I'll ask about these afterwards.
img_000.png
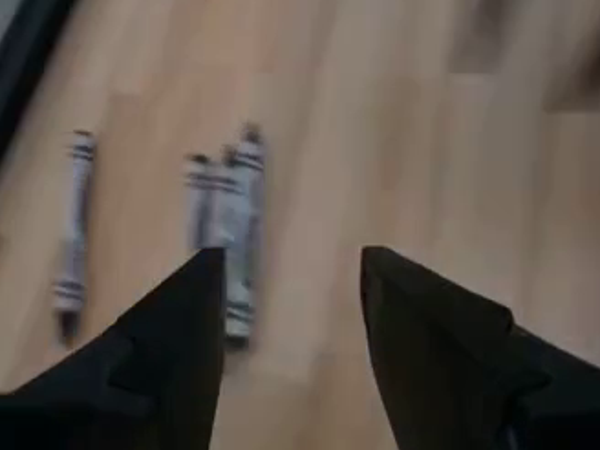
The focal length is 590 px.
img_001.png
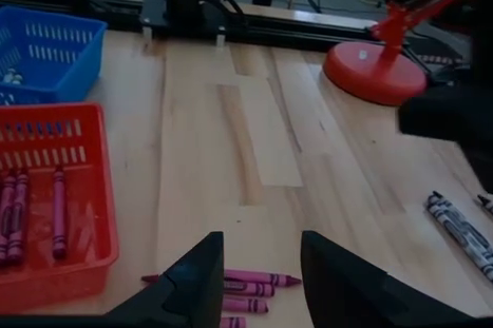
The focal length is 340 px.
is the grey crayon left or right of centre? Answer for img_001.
Right.
